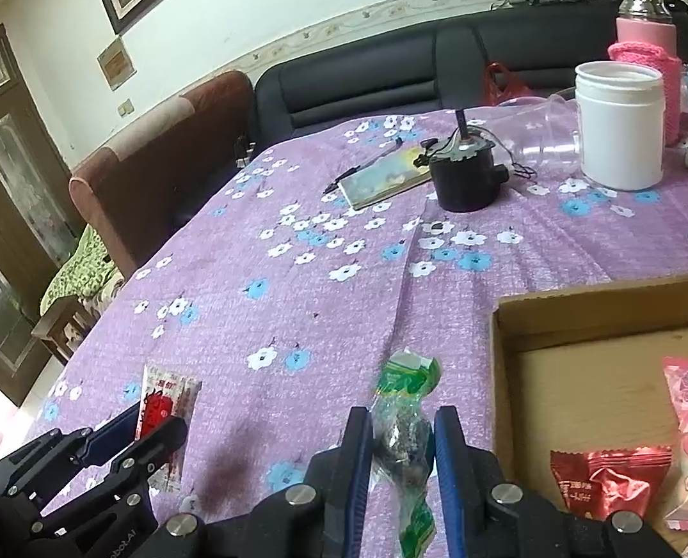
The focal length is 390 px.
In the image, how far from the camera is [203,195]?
1.455 metres

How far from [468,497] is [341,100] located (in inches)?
61.21

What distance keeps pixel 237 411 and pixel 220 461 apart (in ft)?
0.129

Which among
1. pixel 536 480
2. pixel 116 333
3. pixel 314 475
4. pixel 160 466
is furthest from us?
pixel 116 333

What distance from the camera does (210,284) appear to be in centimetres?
40.1

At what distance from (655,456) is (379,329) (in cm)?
18.7

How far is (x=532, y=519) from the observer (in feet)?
0.201

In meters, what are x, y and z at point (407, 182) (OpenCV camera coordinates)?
(0.066, -0.105, 0.412)

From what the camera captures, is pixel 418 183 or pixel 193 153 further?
pixel 193 153

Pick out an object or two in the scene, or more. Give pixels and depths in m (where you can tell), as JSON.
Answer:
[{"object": "notebook", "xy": [388, 180], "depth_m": 0.431}, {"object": "green-ended clear candy wrapper", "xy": [407, 436]}, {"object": "white jar", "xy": [621, 126], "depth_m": 0.249}, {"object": "pink bottle", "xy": [650, 59], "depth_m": 0.261}, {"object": "cardboard box", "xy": [631, 302], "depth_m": 0.170}, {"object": "black motor", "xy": [464, 170], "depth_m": 0.317}]

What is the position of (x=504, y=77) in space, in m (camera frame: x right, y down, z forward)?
(0.461, -0.630, 1.017)

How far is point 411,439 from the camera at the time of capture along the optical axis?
108 mm

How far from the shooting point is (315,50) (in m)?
1.572

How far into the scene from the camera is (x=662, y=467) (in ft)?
0.331

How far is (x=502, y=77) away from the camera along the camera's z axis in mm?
1025

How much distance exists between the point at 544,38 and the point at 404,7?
0.600 metres

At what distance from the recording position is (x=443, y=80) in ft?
3.998

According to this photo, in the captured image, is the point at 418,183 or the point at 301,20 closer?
the point at 418,183
